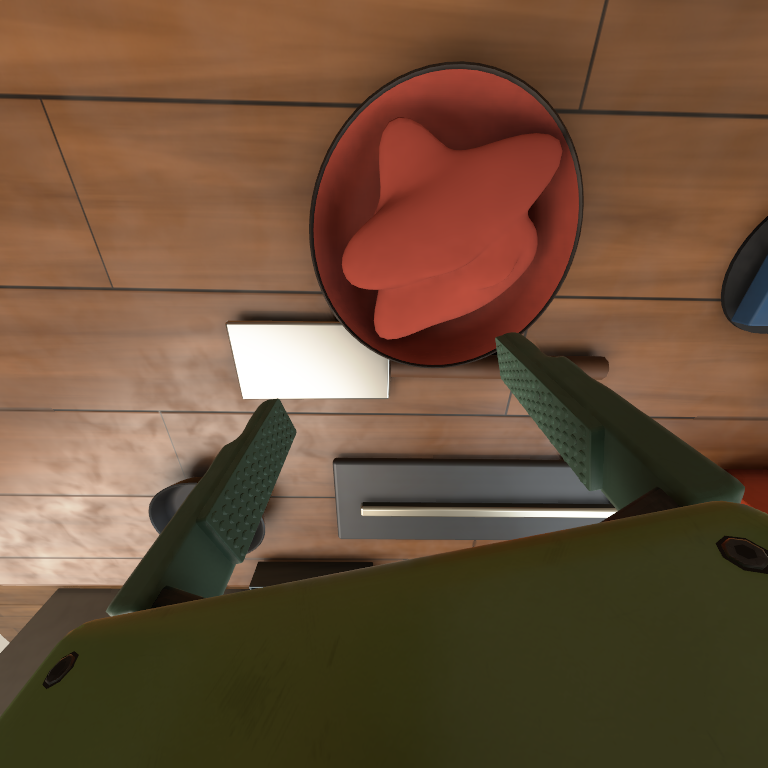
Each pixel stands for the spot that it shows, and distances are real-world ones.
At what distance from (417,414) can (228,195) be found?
0.792 feet

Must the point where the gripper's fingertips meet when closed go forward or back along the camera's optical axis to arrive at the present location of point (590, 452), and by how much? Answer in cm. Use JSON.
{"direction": "back", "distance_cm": 7.0}

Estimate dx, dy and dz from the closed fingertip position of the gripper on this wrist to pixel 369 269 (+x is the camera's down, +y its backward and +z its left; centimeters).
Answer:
(-7.2, -4.0, 1.1)

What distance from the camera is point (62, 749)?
0.04 m

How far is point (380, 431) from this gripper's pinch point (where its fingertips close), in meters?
0.18

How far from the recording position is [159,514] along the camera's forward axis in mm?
343

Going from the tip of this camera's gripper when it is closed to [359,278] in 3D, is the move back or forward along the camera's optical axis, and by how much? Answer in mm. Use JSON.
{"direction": "forward", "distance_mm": 44}

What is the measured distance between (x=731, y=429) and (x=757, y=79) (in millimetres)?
304

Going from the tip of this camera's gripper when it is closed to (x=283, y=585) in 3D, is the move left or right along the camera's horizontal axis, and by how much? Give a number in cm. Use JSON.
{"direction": "left", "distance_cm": 1.8}

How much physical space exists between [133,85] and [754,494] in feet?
2.08

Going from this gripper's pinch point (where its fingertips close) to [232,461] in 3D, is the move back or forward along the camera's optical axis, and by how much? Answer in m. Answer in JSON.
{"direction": "back", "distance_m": 0.037}

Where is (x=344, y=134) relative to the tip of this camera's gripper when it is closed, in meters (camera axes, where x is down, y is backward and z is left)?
(-0.139, -0.020, 0.024)

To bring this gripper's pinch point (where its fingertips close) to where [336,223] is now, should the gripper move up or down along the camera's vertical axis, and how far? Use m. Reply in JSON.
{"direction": "up", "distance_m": 0.112}

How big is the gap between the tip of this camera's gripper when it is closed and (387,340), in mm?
97

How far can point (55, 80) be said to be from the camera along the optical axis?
192 millimetres

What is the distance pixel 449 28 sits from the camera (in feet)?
0.60

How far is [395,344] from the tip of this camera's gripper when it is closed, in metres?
0.10

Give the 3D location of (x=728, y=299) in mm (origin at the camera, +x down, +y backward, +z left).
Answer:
(-71, -255, -290)

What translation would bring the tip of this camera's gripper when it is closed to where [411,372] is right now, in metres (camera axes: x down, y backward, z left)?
(-0.012, -0.118, -0.022)

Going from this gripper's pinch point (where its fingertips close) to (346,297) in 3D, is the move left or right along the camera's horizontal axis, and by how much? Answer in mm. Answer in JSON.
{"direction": "left", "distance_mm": 30}
